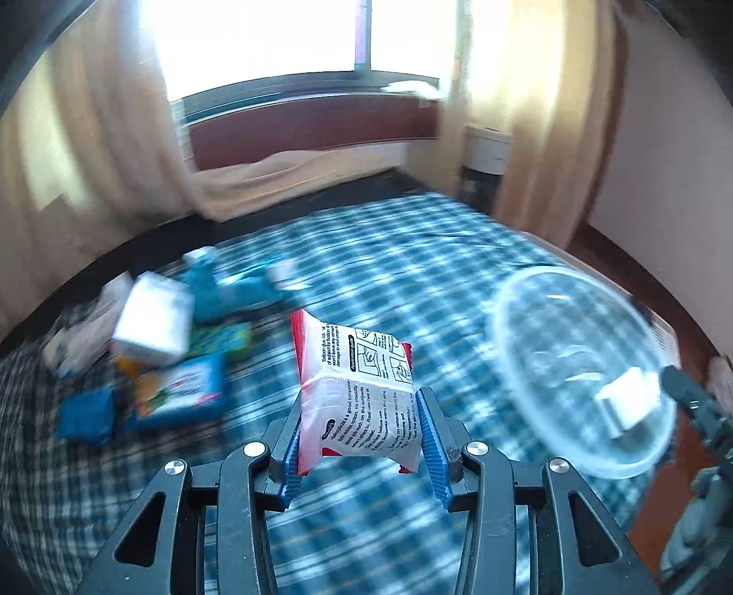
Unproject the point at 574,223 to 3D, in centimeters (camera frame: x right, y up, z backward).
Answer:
(95.9, 46.1, -100.3)

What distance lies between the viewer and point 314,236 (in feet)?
1.11

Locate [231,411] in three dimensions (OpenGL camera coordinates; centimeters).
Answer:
(-10.3, -6.8, -18.7)

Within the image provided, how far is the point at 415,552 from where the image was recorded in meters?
0.13

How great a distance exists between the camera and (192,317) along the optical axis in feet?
0.74

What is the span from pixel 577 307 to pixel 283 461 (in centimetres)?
33.8

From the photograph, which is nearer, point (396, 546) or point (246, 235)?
point (396, 546)

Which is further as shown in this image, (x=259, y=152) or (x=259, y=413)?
(x=259, y=152)

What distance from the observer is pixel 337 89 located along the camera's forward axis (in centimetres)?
42.7

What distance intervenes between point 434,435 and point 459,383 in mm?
132

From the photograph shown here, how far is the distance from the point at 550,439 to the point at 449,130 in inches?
23.23

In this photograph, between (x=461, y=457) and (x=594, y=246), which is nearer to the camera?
(x=461, y=457)

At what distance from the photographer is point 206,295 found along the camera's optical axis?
21.9cm

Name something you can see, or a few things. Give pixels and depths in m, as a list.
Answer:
- red-and-white packet (355, 389): 0.096 m
- plaid tabletop (412, 256): 0.311 m

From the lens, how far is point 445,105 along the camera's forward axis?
45.0 cm

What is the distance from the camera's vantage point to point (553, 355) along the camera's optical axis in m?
0.22

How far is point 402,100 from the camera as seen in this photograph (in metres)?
0.46

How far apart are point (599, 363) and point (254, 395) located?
1.058ft
